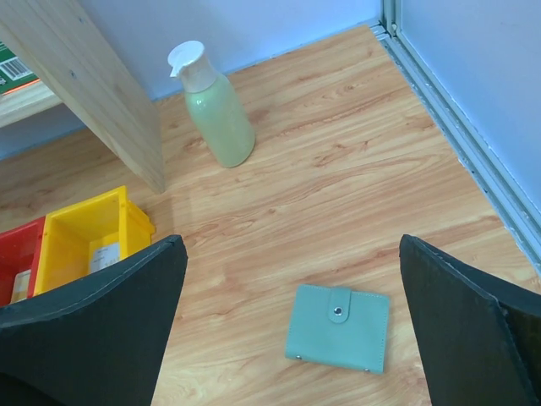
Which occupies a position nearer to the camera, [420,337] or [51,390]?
[51,390]

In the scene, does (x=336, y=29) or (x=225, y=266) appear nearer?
(x=225, y=266)

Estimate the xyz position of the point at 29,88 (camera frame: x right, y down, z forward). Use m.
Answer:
(-0.278, -0.133, 0.432)

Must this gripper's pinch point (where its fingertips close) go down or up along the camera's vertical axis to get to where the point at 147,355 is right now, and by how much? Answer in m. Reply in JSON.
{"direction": "down", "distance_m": 0.030}

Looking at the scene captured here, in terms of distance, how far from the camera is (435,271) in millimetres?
108

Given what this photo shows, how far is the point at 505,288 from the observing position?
85mm

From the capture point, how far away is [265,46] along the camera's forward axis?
702mm

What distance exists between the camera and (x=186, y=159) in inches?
24.02

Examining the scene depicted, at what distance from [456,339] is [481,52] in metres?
0.443

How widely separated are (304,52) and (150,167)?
0.357 meters

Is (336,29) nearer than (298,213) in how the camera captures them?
No

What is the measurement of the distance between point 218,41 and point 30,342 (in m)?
0.697

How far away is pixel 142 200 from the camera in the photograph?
1.934 ft

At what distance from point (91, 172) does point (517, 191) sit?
66.2 centimetres

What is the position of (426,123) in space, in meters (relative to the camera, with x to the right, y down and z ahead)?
(0.227, -0.116, 0.513)

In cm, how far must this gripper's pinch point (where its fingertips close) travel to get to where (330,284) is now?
30.1

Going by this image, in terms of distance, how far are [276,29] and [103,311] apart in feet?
2.254

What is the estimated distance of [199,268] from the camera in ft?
1.619

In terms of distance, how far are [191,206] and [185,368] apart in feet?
0.741

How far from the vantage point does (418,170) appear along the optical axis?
0.477 m

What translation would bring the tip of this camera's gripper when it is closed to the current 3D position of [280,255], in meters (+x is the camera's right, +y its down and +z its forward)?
(0.010, 0.051, 0.320)

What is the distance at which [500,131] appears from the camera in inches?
17.10

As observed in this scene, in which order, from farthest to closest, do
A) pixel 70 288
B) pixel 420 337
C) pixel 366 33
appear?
pixel 366 33
pixel 420 337
pixel 70 288

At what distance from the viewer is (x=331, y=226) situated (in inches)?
18.50

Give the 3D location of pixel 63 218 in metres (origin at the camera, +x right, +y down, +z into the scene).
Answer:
(-0.283, 0.021, 0.513)

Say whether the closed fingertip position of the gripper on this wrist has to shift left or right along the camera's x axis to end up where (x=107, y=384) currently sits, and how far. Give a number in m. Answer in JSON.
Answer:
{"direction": "left", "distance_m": 0.043}

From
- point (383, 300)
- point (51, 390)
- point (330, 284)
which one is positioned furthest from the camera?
point (330, 284)
